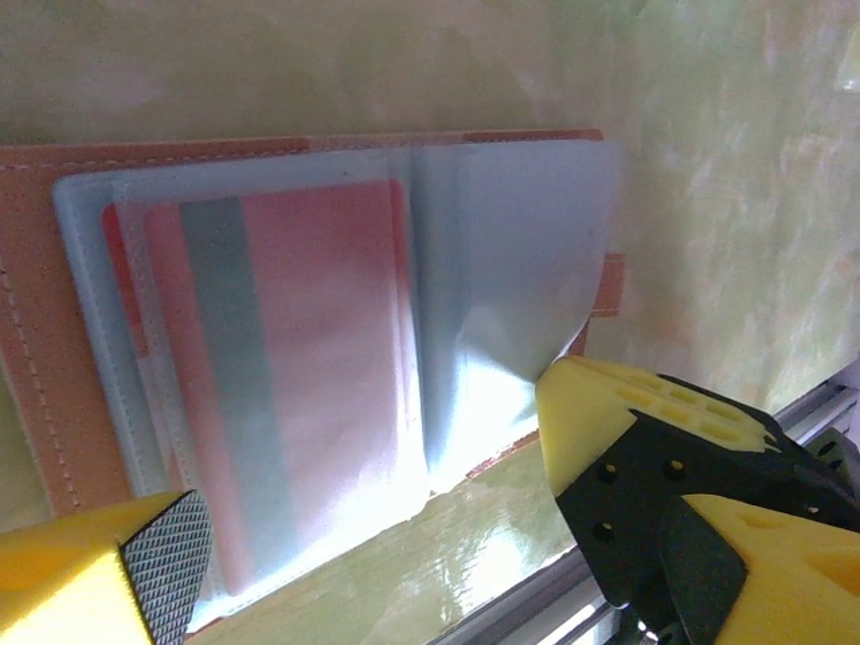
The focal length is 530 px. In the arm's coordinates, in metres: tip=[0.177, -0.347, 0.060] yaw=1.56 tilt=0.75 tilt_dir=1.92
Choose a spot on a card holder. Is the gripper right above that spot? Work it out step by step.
Card holder: at (415, 309)
Where the gripper would land: (334, 419)
Error right in the picture ≈ 0.023 m
Error up in the picture ≈ 0.022 m
Picture right, in the arm's axes = (cos(yaw), sin(yaw)) = (cos(1.56), sin(1.56)) = (0.011, 1.000)
Picture up, in the arm's axes = (-sin(yaw), cos(yaw)) = (-1.000, 0.011)
Move = error right × picture right + error up × picture up = 0.023 × (0.011, 1.000) + 0.022 × (-1.000, 0.011) = (-0.022, 0.023) m
Goal = tip + move = (0.177, -0.347) + (-0.022, 0.023) = (0.155, -0.324) m
Distance to move = √((-0.022)² + 0.023²) = 0.032 m
Lined up (within 0.02 m)? 0.032 ≥ 0.02, so no
